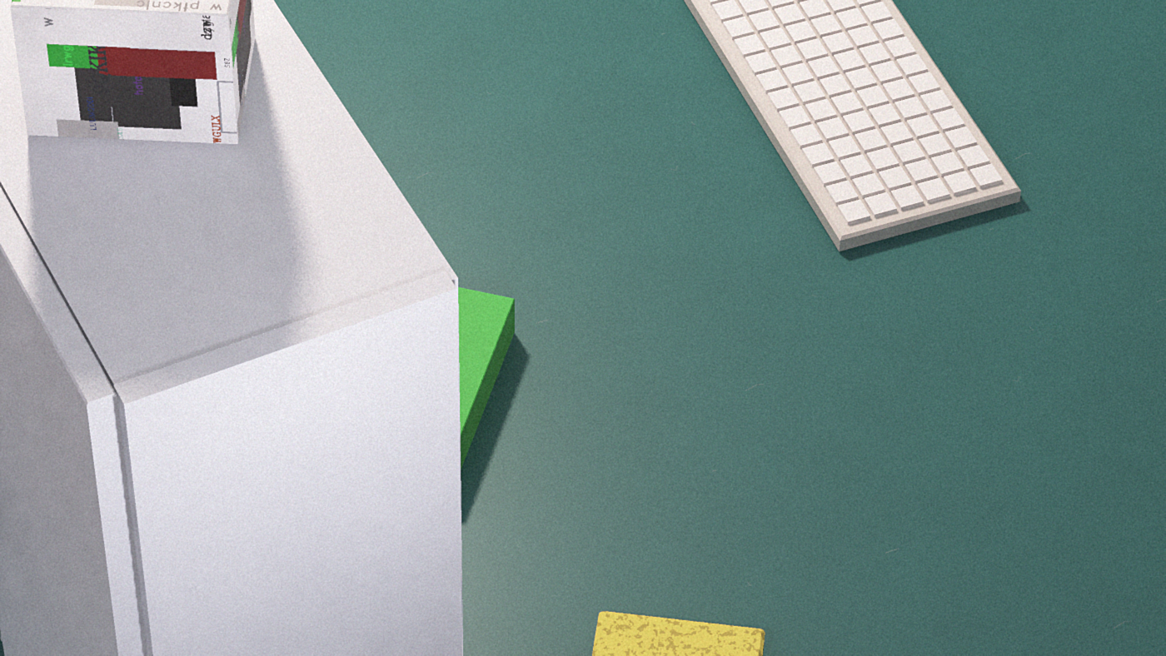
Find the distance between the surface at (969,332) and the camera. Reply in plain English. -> About 7.5 ft.
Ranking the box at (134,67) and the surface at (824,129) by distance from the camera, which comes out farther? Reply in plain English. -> Probably the surface at (824,129).
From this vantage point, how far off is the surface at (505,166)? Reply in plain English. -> Looks like 7.8 ft.
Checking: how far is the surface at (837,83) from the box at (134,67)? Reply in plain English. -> Roughly 2.8 ft.
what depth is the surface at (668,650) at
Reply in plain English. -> Looks like 6.8 ft.
